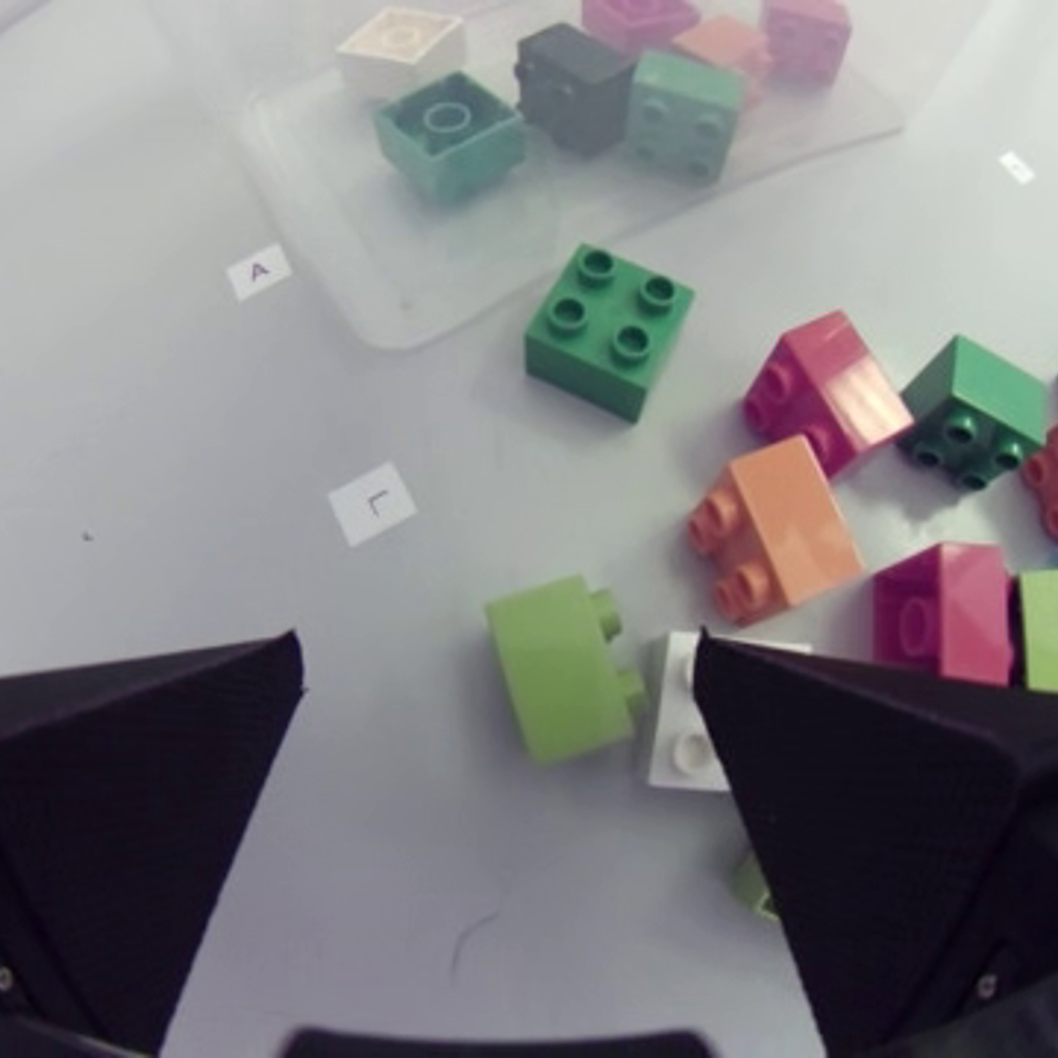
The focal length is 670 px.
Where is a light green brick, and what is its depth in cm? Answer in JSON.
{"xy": [568, 662], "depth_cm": 11.4}
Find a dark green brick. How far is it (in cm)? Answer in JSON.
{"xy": [609, 327], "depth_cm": 15.1}
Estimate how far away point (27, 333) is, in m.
0.19
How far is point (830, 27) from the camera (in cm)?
12.2
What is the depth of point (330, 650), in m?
0.15
